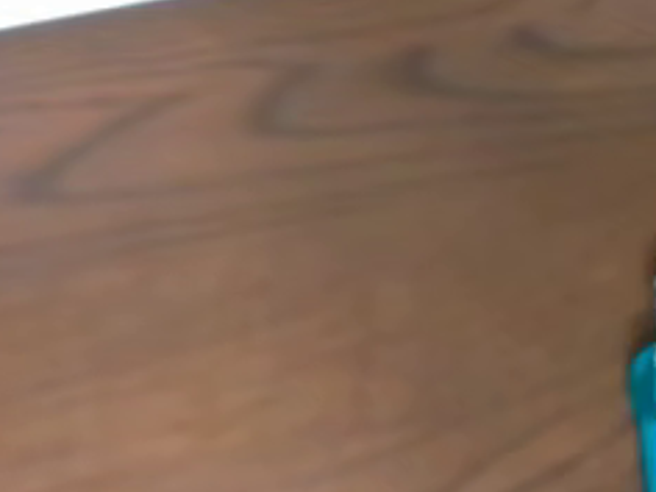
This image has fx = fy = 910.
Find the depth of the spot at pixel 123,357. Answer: 51.6 centimeters.
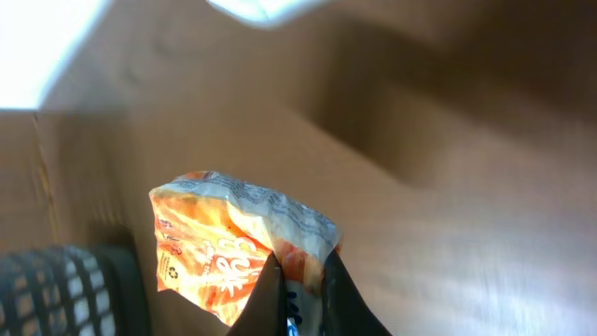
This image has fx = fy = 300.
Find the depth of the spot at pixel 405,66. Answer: 15.1 centimeters.
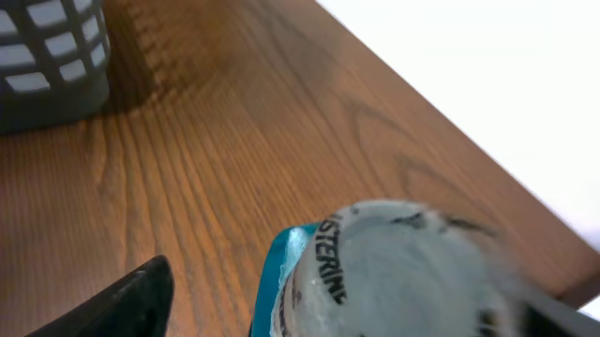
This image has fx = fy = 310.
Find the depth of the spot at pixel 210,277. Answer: 20.5 centimeters.
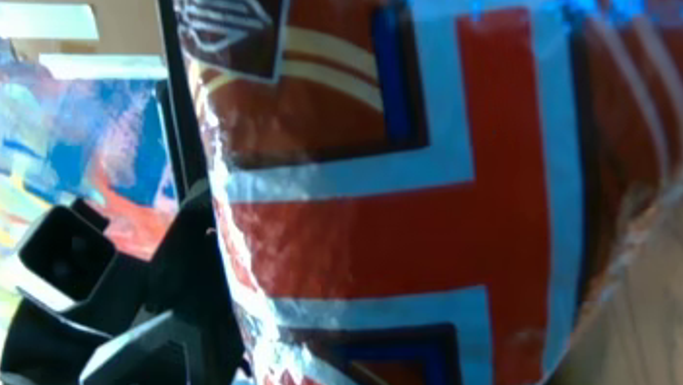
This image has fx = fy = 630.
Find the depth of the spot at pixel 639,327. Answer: 34.2 centimeters.
